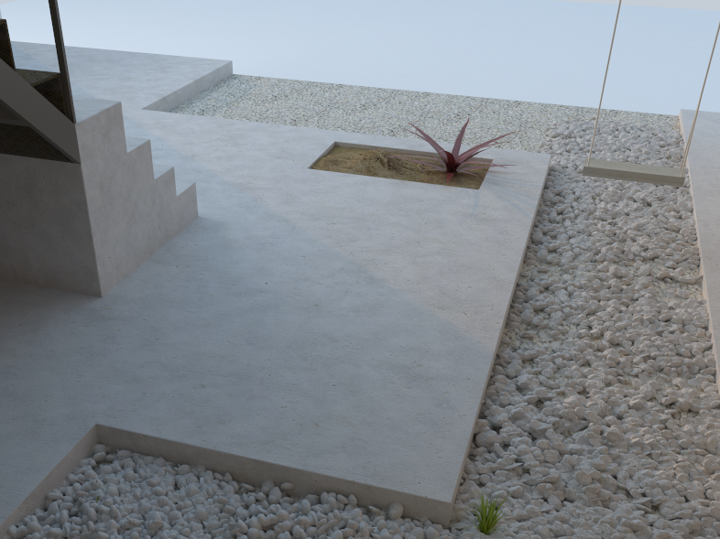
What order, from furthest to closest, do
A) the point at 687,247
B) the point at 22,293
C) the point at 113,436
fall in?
the point at 687,247 > the point at 22,293 > the point at 113,436

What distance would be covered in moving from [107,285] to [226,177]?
4.81 ft

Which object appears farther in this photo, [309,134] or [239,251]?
[309,134]

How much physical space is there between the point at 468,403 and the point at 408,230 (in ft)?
4.89

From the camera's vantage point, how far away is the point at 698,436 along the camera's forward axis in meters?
2.84

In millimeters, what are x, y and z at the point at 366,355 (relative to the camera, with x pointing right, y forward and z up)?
(26, 3051, -325)

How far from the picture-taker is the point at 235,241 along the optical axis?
12.9 ft

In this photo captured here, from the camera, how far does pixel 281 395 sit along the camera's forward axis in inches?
110

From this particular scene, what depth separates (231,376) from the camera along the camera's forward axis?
2890mm

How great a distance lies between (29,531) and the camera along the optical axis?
2.21m

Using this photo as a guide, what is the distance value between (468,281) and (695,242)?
144 cm

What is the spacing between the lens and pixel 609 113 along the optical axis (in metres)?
6.52

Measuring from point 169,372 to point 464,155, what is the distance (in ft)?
8.57

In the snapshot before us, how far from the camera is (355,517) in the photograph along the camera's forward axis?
2.33 m

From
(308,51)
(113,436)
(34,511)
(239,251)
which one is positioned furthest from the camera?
(308,51)

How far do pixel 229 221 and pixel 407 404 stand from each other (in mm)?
1753

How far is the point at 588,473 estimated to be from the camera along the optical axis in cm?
255

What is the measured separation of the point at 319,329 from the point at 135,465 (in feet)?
3.14

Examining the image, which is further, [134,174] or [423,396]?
[134,174]

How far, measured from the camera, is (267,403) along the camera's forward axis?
9.03ft

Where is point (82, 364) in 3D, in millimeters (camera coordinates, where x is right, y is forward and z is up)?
(-1023, 2926, -348)

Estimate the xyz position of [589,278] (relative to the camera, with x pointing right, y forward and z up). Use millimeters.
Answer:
(1080, 3892, -48)

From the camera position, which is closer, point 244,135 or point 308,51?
point 244,135
